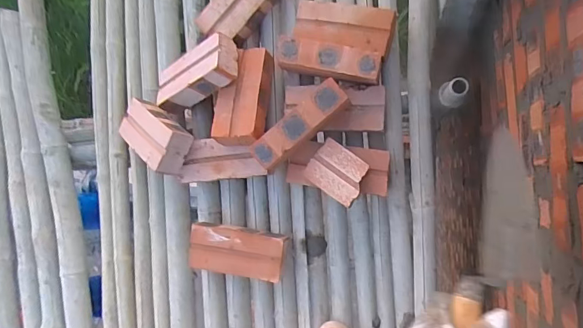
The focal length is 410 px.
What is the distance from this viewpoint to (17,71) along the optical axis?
1040 millimetres

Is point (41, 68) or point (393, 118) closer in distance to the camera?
point (393, 118)

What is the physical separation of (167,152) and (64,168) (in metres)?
0.380

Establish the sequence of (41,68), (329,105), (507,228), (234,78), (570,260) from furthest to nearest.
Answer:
(41,68) → (234,78) → (329,105) → (570,260) → (507,228)

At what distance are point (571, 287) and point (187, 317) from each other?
0.795m

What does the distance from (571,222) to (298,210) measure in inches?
21.22

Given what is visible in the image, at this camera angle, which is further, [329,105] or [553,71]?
[329,105]

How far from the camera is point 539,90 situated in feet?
1.791

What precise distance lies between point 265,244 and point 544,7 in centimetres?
63.4

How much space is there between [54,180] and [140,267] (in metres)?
0.303

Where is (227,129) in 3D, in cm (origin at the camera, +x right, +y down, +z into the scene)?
(-12.3, -6.8, 81.3)

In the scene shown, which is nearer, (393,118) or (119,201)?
(393,118)

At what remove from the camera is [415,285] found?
2.772 ft

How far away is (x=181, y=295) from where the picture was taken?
97.8 cm

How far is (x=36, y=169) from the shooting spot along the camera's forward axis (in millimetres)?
1051

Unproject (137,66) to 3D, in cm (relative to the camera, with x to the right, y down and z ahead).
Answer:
(-35.6, -22.7, 99.0)

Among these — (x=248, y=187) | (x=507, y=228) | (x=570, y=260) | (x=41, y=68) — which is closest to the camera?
(x=507, y=228)

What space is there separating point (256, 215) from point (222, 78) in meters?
0.312

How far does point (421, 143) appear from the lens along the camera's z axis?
830 millimetres

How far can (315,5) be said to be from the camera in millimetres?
835

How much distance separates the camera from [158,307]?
992 millimetres

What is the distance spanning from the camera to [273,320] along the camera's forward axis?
2.993ft

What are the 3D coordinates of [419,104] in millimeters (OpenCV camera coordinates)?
(263, -121, 832)
